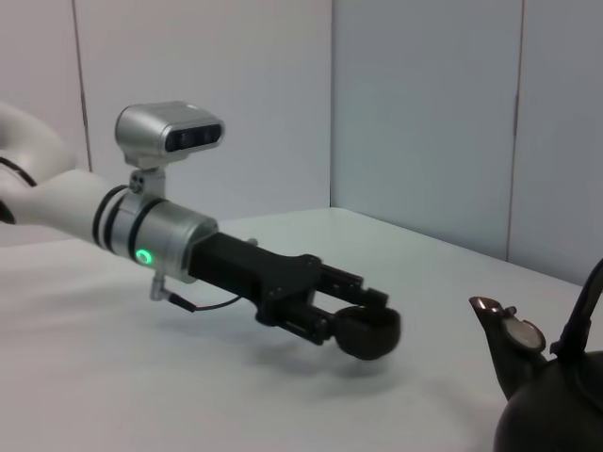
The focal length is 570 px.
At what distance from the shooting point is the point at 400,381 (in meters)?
0.420

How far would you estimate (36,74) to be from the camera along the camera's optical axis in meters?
0.743

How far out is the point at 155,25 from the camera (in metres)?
0.802

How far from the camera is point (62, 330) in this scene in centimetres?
51.2

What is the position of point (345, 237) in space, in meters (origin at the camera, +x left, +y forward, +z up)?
(-0.054, 0.817, -0.015)

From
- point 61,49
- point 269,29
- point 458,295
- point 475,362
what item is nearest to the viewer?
point 475,362

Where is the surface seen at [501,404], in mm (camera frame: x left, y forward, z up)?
(-131, 390, -120)

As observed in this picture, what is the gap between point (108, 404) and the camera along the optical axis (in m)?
0.392

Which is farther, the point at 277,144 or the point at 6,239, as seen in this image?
the point at 277,144

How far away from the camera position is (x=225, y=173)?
0.904 m

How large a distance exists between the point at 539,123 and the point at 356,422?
42.5 centimetres

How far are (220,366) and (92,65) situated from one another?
0.515 m

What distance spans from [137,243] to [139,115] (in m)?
0.098

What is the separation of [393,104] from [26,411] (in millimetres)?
638

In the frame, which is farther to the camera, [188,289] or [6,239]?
[6,239]

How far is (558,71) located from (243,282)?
41.7cm

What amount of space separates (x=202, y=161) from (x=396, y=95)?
1.014 feet

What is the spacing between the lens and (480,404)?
0.391m

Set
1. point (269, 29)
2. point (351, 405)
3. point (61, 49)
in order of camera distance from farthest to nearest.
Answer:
point (269, 29), point (61, 49), point (351, 405)

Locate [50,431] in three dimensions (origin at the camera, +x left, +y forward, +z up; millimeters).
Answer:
(161, 361, -128)

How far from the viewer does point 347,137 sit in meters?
0.959

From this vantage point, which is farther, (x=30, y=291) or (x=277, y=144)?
(x=277, y=144)

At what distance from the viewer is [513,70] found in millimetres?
658
